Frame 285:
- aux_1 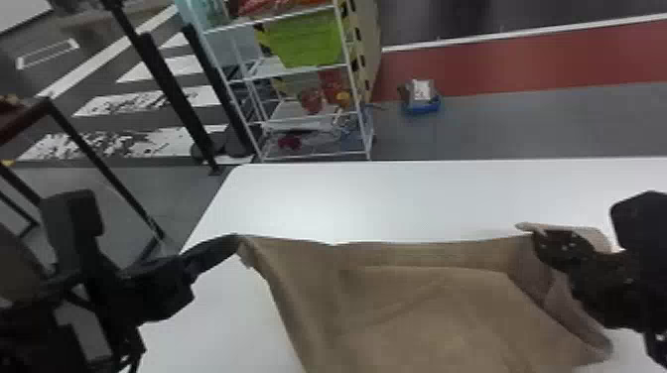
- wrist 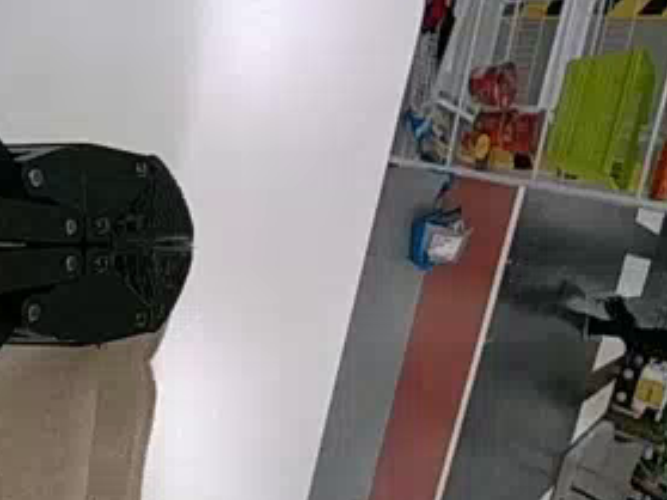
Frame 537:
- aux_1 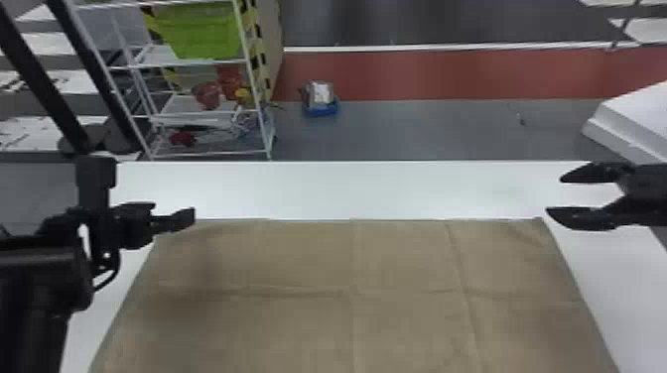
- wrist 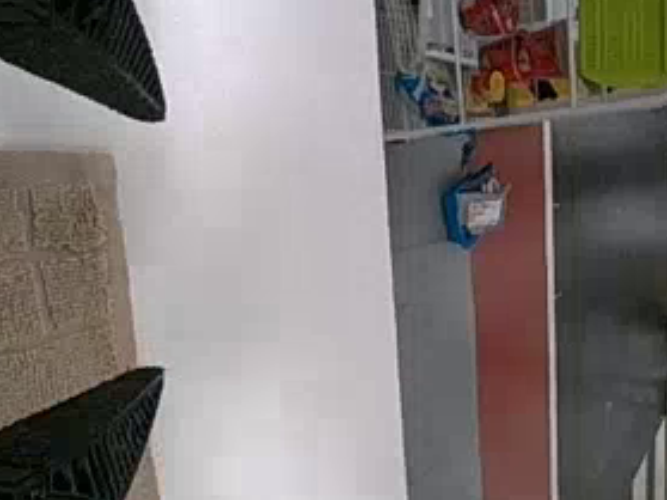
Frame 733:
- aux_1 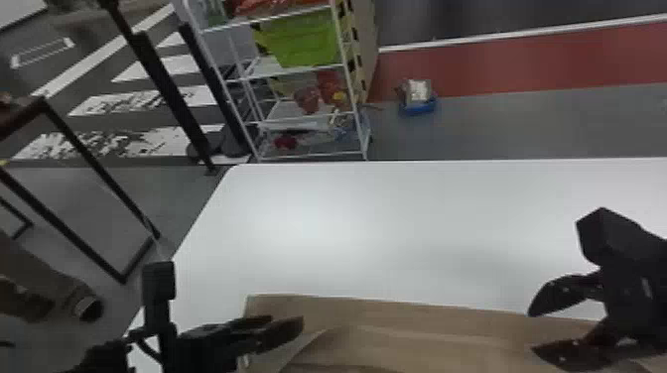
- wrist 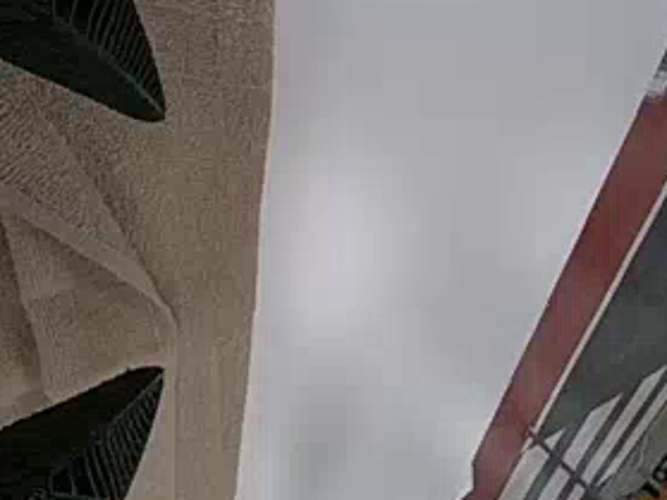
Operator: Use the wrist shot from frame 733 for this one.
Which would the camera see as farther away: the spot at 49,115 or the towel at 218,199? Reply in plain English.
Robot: The towel at 218,199 is the farther one.
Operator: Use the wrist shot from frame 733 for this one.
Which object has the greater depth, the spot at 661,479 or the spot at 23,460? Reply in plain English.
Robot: The spot at 661,479 is further.
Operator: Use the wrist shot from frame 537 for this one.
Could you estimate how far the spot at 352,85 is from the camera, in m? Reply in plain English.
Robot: Somewhere near 0.33m.
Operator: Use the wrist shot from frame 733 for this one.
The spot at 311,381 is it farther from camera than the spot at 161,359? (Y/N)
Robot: Y.
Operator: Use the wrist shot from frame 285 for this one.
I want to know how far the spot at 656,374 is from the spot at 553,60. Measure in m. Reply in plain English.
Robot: 7.57m
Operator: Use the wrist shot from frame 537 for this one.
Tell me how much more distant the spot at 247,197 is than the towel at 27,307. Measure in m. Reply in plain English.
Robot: Approximately 0.07m.
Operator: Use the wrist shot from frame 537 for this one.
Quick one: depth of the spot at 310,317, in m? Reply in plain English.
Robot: I'd say 0.31m.
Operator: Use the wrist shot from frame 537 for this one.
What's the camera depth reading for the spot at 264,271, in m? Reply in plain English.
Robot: The spot at 264,271 sits about 0.28m away.
